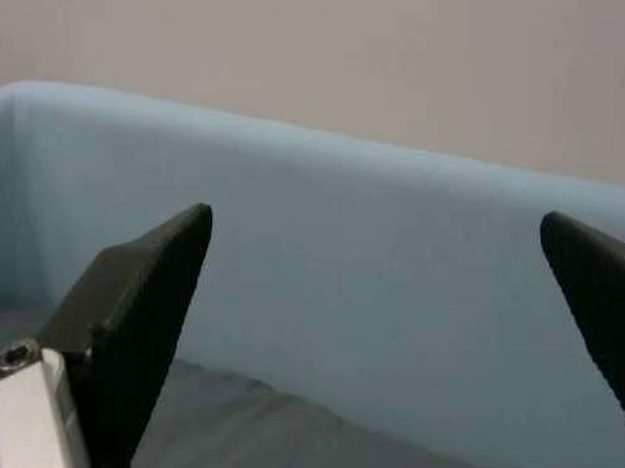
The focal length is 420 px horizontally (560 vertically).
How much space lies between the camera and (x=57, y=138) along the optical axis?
882 millimetres

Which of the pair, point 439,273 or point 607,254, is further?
point 439,273

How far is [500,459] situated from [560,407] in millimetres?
121

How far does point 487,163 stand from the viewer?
2.129ft

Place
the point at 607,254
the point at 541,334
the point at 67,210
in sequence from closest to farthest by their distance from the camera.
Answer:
the point at 607,254
the point at 541,334
the point at 67,210

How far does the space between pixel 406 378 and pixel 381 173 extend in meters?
0.269

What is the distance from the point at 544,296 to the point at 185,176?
63.4 centimetres

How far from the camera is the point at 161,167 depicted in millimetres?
811

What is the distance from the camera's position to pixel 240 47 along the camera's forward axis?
32.09 inches

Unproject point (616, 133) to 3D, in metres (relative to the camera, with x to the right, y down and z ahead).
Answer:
(0.484, -0.119, 0.630)

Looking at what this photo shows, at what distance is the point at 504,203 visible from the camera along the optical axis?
0.618 meters

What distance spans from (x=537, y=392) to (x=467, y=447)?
139mm

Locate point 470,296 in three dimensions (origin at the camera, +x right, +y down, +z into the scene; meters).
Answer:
(0.253, 0.075, 0.656)

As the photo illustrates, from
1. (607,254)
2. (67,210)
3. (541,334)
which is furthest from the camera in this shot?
(67,210)

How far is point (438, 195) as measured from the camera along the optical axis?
65.0 cm

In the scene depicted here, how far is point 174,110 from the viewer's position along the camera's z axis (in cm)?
79.8

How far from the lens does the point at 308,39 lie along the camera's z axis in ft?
2.515

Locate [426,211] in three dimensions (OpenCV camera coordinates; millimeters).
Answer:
(182, -27, 659)

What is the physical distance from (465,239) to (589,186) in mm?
190

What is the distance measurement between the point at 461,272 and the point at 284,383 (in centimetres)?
36.6

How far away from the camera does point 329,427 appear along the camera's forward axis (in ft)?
2.382

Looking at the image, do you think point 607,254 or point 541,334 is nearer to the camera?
point 607,254
